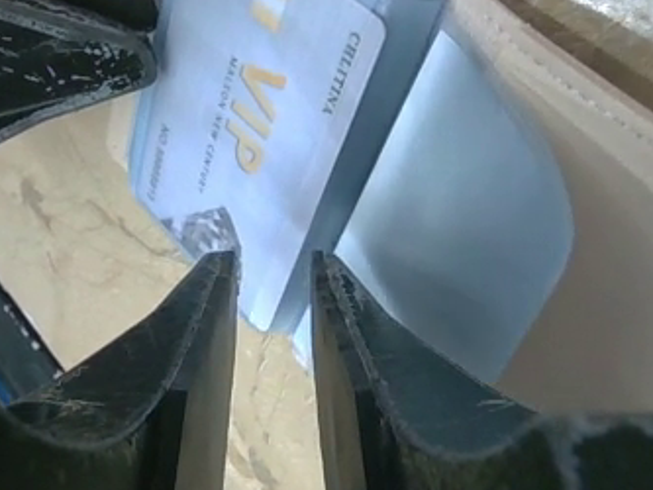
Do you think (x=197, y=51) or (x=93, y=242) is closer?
(x=197, y=51)

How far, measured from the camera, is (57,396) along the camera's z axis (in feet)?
0.257

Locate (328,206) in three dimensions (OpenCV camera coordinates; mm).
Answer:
(0, -8, 158)

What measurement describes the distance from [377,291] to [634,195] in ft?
0.193

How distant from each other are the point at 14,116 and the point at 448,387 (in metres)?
0.126

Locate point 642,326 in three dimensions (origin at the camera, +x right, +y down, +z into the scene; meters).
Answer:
(0.053, 0.014, 0.136)

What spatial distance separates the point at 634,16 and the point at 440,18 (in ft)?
0.107

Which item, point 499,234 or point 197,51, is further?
point 197,51

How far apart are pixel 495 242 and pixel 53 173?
0.175 meters

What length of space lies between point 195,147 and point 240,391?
85mm

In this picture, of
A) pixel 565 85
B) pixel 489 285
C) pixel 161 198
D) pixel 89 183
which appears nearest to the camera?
pixel 565 85

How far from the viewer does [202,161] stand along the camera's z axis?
0.177 metres

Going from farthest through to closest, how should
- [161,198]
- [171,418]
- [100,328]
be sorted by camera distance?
[100,328], [161,198], [171,418]

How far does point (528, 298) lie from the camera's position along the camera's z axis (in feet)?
0.475

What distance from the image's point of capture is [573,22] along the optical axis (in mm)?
123

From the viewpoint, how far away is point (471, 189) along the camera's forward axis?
14.4cm

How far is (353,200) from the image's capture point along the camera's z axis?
6.30 inches

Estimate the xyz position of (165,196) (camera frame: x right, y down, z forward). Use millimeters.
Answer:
(-41, -12, 194)

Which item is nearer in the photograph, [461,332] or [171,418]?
[171,418]

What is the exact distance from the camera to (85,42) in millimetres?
159

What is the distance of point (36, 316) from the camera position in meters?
0.321

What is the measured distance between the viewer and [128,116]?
8.61 inches

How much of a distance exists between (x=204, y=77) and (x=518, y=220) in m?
0.073
